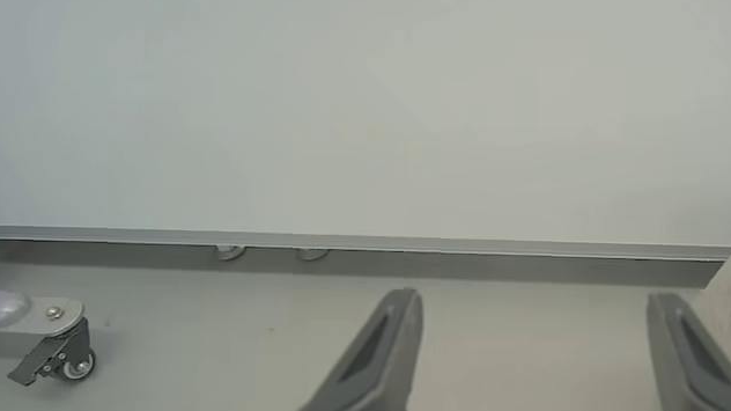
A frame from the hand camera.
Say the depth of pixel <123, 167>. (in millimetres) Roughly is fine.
641 millimetres
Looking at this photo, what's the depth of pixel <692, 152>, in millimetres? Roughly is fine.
449 millimetres
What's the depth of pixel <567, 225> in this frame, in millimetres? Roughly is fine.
532 millimetres
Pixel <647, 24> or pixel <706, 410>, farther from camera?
Pixel <647, 24>
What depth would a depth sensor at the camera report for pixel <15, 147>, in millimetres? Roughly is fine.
663 millimetres
